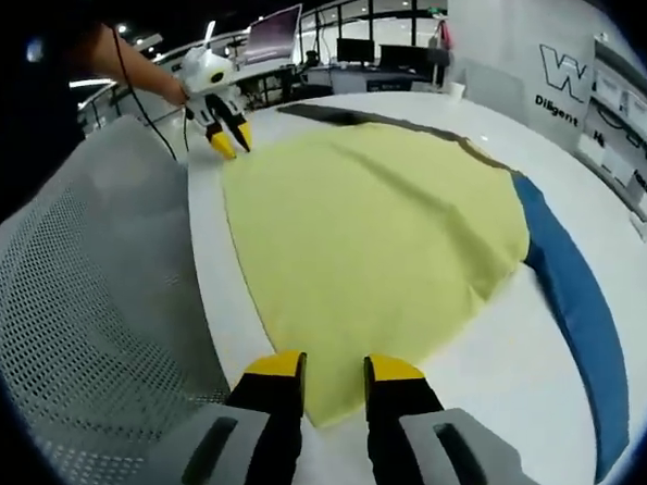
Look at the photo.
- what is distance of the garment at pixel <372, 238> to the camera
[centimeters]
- 18.7 centimeters
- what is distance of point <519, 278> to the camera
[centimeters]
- 14.7 centimeters
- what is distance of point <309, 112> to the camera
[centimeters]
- 49.2 centimeters
